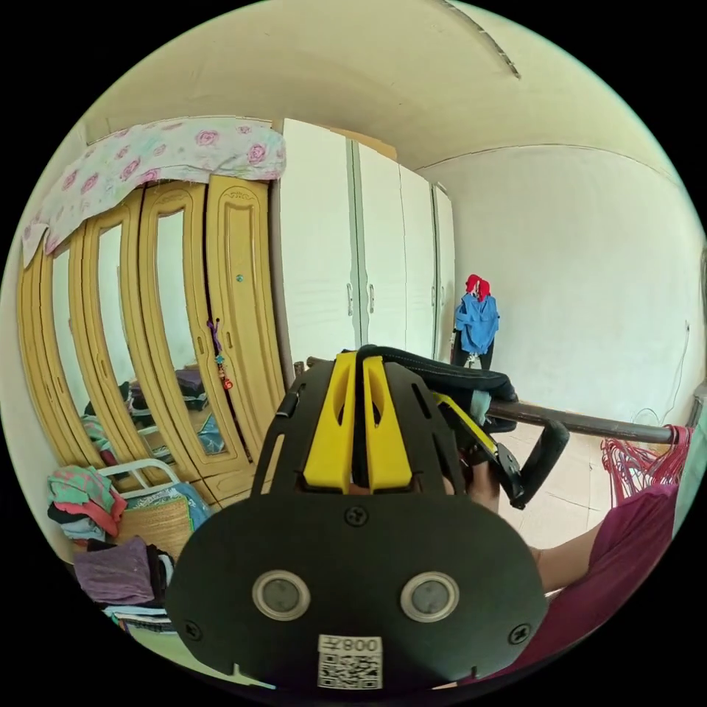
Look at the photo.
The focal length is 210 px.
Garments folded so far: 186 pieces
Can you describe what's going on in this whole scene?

A black and yellow gripper is in the foreground of a room with pale walls, seen through a fisheye lens. Behind it are wooden wardrobe doors with mirrors and a set of white cabinets, with folded clothes piled on the left. On the right, a person's arm in a dark red sleeve reaches in near a dark bar with pink and red strands hanging by it.

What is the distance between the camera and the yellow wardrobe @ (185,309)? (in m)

1.17 m

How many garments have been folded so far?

So far, 186 pieces have been folded.

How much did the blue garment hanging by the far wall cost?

I can't tell what the blue garment cost from a photo.

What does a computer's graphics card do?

A graphics card processes and renders the images that a computer shows on its display.

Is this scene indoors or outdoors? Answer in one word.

Indoors

